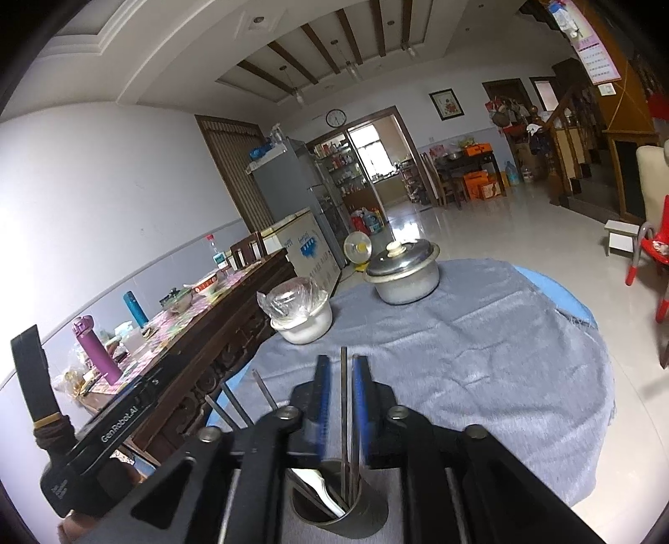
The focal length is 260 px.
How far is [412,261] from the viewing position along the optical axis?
60.1 cm

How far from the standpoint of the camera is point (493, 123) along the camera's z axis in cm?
320.9

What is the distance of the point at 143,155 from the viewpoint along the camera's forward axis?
1415mm

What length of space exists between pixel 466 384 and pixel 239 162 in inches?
131.52

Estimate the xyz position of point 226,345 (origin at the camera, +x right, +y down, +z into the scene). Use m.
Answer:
(-0.333, 0.151, 0.706)

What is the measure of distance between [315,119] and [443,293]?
4654mm

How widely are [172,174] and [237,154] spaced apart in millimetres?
1268

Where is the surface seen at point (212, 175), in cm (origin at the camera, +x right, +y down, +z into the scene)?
(-131.9, -124.4, 223.9)

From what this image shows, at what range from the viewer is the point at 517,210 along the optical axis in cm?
241.8

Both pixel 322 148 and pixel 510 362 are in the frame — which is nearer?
pixel 510 362

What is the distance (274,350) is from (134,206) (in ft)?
5.355

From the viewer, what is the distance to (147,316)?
4.309 feet

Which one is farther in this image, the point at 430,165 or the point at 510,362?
the point at 430,165

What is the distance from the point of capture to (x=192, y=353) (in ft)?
1.907

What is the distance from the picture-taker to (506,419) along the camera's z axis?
25.8 centimetres

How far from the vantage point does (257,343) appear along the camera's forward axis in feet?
2.744

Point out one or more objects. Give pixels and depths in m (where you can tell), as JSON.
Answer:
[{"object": "round grey metal utensil cup", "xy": [367, 514], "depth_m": 0.190}, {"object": "single thin metal chopstick", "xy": [344, 409]}, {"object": "grey cloth", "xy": [480, 347], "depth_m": 0.398}]
